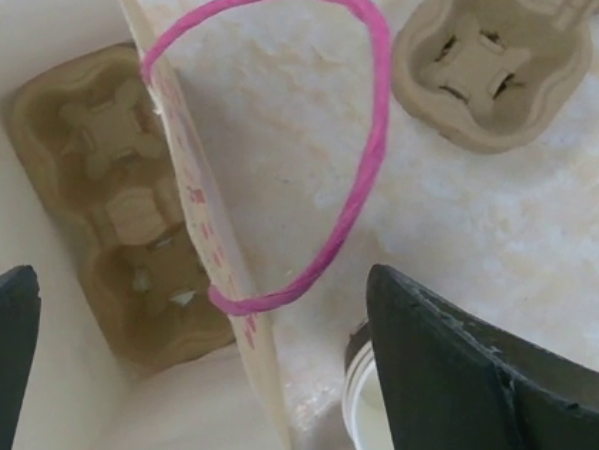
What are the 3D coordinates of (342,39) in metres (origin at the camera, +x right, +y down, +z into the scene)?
(0.031, -0.138, 0.457)

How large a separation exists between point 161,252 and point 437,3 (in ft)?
0.816

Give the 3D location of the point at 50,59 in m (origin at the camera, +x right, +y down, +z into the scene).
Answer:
(-0.144, -0.096, 0.336)

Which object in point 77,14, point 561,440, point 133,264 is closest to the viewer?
point 561,440

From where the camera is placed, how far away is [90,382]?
1.178 ft

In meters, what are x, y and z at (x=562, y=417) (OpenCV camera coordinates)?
(0.029, 0.021, 0.073)

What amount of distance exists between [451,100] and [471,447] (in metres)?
0.323

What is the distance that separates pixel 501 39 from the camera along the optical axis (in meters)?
0.427

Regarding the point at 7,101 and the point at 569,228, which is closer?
the point at 7,101

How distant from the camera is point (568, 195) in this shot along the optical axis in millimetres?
469

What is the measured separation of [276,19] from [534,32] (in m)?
0.175

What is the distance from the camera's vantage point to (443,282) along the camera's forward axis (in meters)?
0.468

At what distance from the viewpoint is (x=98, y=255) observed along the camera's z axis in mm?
399

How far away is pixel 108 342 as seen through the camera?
41.4 centimetres

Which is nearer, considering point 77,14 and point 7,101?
point 77,14

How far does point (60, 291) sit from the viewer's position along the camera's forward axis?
360 mm

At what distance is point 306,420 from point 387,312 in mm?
357

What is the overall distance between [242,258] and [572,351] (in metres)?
0.247

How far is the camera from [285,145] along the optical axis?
1.505 feet

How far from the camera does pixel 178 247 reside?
444mm

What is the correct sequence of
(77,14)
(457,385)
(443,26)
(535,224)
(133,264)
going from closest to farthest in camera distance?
(457,385), (77,14), (443,26), (133,264), (535,224)

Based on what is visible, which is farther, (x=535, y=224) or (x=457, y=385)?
(x=535, y=224)

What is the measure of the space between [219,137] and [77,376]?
0.661ft
